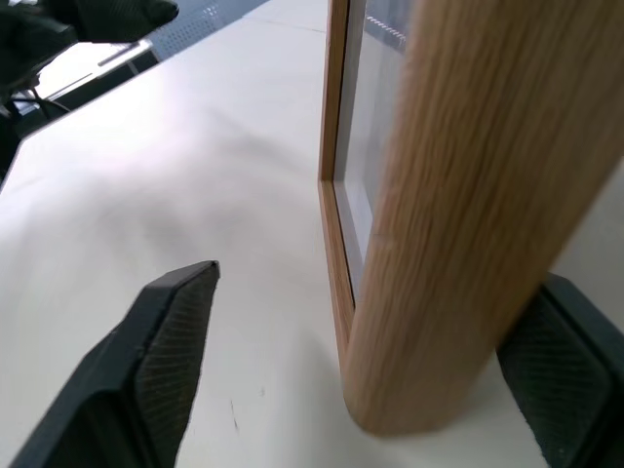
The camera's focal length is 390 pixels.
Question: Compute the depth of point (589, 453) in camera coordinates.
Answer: 6.3cm

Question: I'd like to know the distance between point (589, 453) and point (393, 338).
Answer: 3.6cm

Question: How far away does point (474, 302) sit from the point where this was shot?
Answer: 7.1cm

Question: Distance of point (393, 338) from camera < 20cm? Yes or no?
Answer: yes

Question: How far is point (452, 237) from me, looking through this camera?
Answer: 6.4cm

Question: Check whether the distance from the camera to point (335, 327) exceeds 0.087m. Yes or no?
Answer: yes

